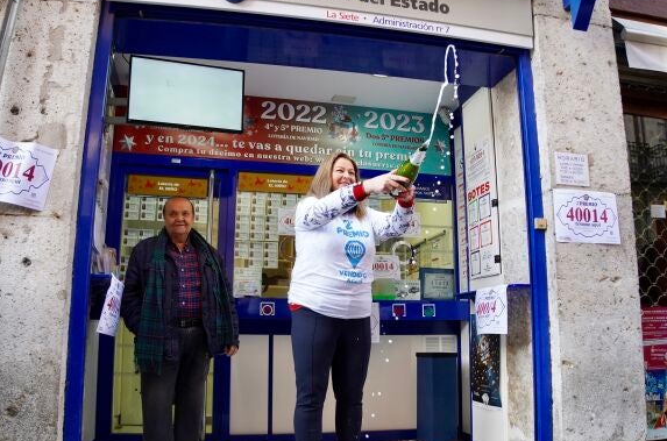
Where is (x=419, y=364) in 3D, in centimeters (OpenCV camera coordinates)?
(65, 108, 437)

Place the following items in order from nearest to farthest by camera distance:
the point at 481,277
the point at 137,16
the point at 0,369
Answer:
1. the point at 0,369
2. the point at 137,16
3. the point at 481,277

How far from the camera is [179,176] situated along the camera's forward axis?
178 inches

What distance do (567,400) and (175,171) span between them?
10.3 feet

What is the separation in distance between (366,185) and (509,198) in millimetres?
1505

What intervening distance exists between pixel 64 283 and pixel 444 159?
317cm

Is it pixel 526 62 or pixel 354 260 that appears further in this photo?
pixel 526 62

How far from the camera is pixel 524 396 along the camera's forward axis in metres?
3.43

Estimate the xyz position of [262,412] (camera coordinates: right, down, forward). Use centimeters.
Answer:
(-52, 140, 426)

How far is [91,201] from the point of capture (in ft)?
9.68

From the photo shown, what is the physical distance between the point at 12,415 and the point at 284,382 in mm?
2032

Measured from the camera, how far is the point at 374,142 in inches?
191

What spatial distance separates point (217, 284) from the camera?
3.45 meters

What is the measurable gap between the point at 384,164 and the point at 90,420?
2865mm

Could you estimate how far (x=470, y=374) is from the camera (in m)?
4.16

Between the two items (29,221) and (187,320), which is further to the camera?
(187,320)

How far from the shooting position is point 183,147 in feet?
14.7

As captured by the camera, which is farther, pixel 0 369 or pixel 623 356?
pixel 623 356

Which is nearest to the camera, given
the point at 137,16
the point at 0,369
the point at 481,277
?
the point at 0,369

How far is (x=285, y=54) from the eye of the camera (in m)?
3.50

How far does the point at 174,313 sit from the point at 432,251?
224 cm

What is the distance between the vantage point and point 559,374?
10.4 ft

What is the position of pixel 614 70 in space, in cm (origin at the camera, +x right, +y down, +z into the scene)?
(173, -92, 360)
